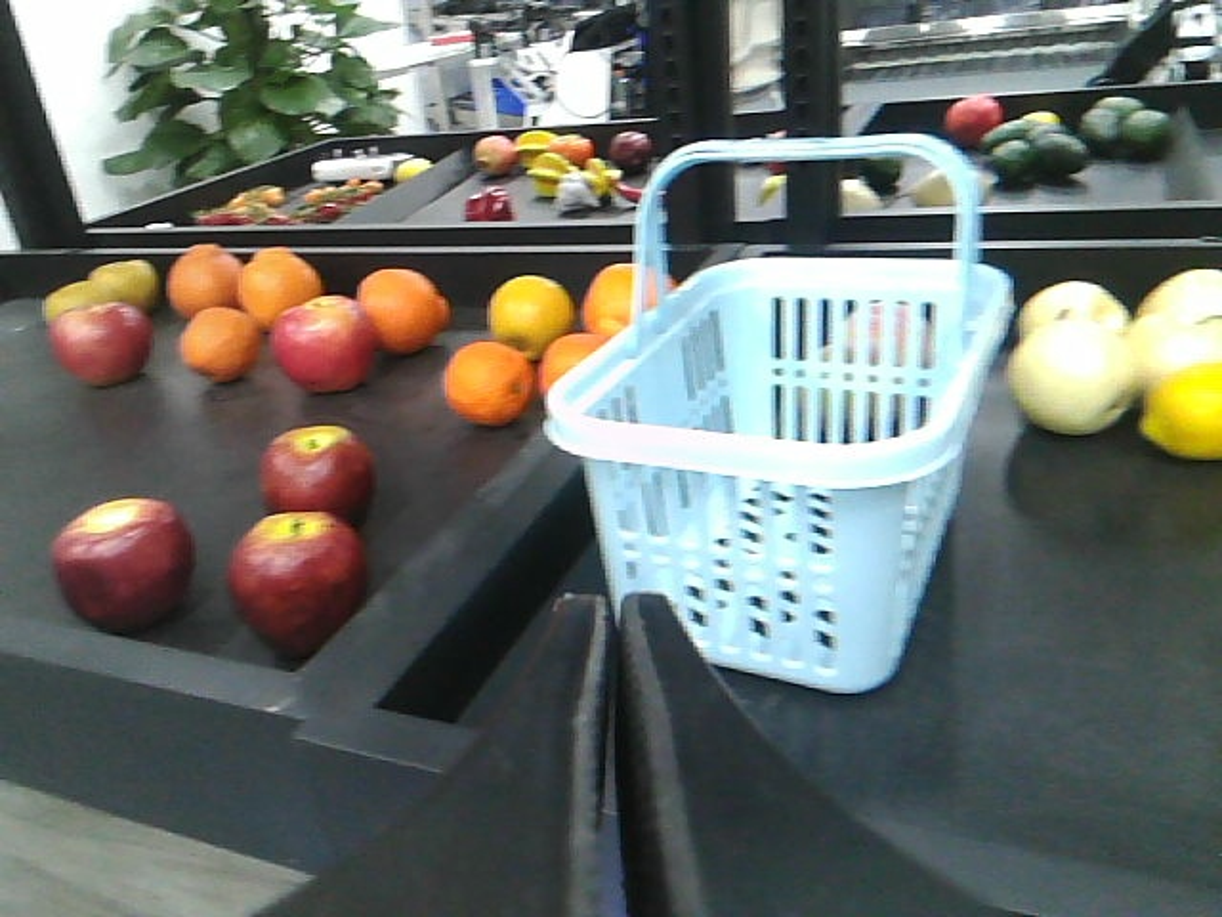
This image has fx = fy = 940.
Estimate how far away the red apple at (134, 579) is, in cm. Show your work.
Actual span ≈ 8.1 cm
Edge pixels: (98, 507), (155, 622)
Apparent span = √((155 − 98)² + (622 − 507)²) = 128 px
Distance from the camera = focal length × actual span ÷ apparent span = 940 × 8.1 ÷ 128 = 59.5 cm
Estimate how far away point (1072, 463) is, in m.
0.66
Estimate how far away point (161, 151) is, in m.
2.88
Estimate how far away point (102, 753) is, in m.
0.48
